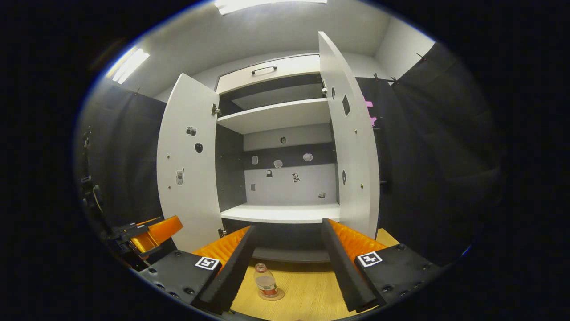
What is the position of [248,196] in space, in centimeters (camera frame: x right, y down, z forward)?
(-22.5, 22.3, 82.2)

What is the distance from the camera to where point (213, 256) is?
0.242 feet

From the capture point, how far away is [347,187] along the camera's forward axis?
0.322m

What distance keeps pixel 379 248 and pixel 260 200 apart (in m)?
0.784

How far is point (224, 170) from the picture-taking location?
0.620 m

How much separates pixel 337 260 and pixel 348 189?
26.0cm

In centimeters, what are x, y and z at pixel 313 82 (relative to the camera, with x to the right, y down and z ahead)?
(12.5, -41.8, 54.1)

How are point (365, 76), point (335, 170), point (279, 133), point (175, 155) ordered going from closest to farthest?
point (175, 155) < point (335, 170) < point (279, 133) < point (365, 76)

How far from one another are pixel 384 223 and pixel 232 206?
103.0 cm

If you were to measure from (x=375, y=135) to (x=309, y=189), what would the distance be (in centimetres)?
64.7

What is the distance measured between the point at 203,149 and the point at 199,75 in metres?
1.933

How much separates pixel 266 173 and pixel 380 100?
42.90 inches

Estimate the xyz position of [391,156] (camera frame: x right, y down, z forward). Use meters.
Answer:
(0.749, -0.061, 0.805)

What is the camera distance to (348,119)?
253 mm

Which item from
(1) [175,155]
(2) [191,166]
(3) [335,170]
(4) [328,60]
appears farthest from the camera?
(3) [335,170]

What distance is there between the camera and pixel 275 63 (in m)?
0.509

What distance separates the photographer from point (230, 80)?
1.811 feet

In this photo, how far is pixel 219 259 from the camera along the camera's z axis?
0.071m

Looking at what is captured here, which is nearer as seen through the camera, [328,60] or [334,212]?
[328,60]

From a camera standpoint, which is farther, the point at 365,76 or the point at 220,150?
the point at 365,76

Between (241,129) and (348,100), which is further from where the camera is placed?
(241,129)

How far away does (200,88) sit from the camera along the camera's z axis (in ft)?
1.380

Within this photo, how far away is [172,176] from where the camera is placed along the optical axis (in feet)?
1.064
